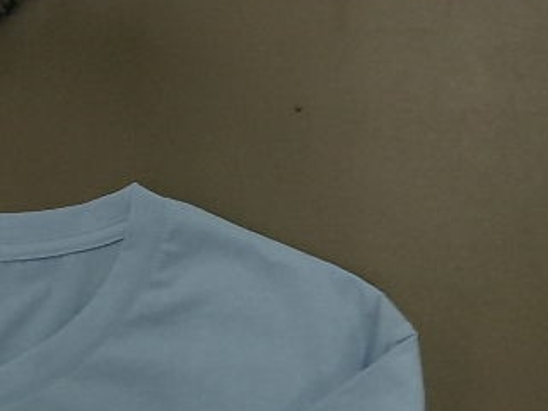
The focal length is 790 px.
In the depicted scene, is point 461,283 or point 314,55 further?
point 314,55

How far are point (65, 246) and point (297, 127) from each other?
0.434ft

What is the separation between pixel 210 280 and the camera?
39.4cm

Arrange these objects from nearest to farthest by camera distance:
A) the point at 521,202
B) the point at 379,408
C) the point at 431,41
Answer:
the point at 379,408
the point at 521,202
the point at 431,41

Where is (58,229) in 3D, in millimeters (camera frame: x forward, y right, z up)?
(405, -107, -12)

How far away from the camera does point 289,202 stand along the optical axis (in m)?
0.405

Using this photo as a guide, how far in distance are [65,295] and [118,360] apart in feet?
0.138

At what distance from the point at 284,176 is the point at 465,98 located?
0.106m

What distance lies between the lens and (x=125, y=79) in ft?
1.405

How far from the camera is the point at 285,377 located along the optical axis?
378 millimetres

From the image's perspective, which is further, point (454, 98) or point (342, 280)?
point (454, 98)

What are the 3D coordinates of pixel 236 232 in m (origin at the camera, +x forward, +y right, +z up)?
(0.398, -0.019, -0.014)

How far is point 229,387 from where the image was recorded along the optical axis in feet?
1.241

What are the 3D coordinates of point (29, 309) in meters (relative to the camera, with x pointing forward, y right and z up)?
(0.394, -0.118, -0.051)

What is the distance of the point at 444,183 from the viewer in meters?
0.403

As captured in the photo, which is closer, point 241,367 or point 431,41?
point 241,367

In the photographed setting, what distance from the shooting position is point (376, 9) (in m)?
0.434

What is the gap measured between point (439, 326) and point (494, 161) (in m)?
0.092

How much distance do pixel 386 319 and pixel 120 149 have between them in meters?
0.163

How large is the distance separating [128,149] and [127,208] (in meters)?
0.033

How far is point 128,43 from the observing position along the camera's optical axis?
0.434m

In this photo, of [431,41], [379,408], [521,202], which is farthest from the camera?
[431,41]

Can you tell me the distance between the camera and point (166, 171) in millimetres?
412
